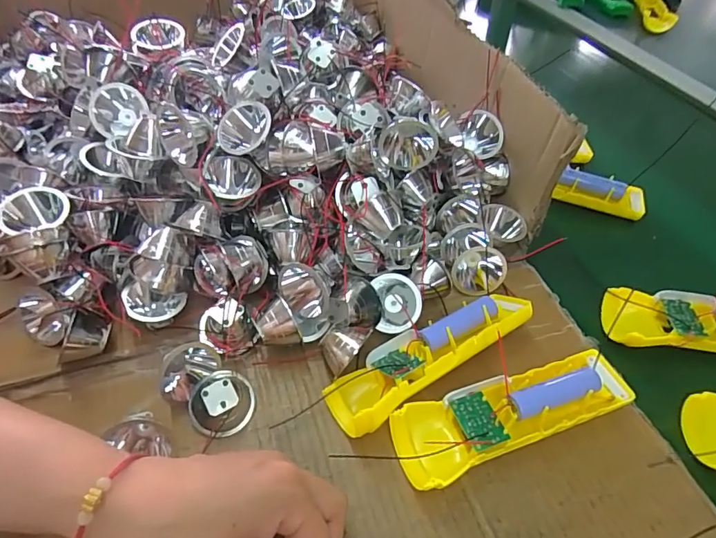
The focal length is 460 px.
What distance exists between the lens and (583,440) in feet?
0.968

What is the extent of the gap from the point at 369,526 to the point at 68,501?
0.526 feet

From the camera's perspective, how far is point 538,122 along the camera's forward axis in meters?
0.347

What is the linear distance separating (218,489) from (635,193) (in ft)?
1.457

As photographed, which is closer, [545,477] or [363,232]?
[545,477]

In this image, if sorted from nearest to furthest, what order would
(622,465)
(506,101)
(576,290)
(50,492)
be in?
(50,492) < (622,465) < (506,101) < (576,290)

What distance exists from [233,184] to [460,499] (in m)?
0.269

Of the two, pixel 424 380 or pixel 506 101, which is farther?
pixel 506 101

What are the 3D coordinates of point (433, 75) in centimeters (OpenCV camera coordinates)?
(8.8, -22.6, 53.7)

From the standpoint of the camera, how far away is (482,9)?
88.9 cm

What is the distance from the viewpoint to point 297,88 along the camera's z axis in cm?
35.2

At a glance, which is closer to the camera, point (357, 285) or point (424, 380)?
point (424, 380)

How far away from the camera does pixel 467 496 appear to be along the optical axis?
11.01 inches

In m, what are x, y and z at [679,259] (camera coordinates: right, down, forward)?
(0.300, -0.009, 0.429)

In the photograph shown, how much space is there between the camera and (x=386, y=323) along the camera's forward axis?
1.123 ft

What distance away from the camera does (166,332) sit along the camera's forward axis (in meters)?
0.341

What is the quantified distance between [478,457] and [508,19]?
0.846 m

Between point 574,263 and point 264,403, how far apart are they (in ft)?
1.021

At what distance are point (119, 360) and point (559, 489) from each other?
30.6 cm

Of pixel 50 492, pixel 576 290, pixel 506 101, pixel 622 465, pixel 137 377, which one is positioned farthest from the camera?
pixel 576 290

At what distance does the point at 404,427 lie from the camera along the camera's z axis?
28.9cm

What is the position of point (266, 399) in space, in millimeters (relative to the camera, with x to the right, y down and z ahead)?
(-64, 91, 322)

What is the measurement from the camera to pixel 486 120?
0.384 meters
